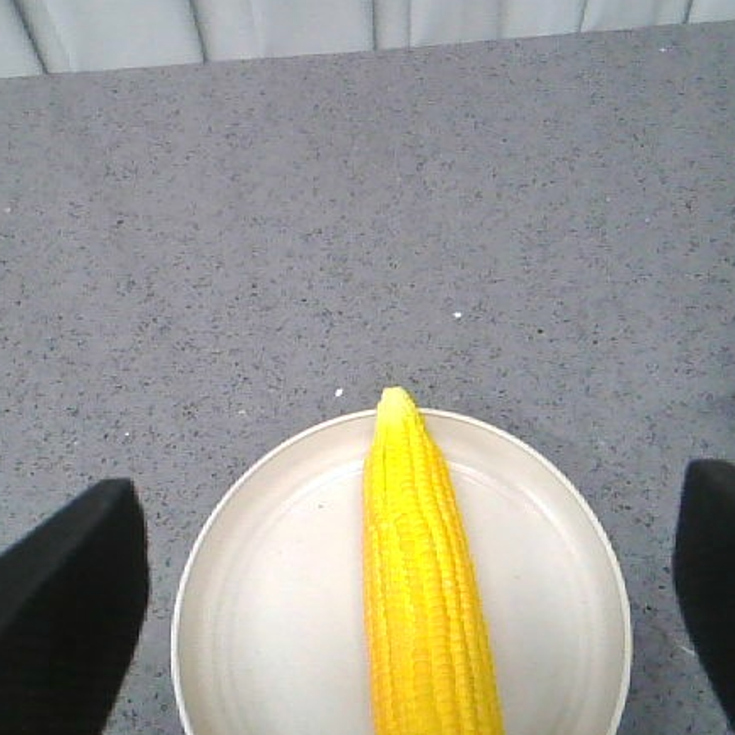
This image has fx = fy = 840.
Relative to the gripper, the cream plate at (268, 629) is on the left.
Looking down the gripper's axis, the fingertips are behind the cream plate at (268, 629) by 7.7 inches.
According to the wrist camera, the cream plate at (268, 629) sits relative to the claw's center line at 7.7 inches down.
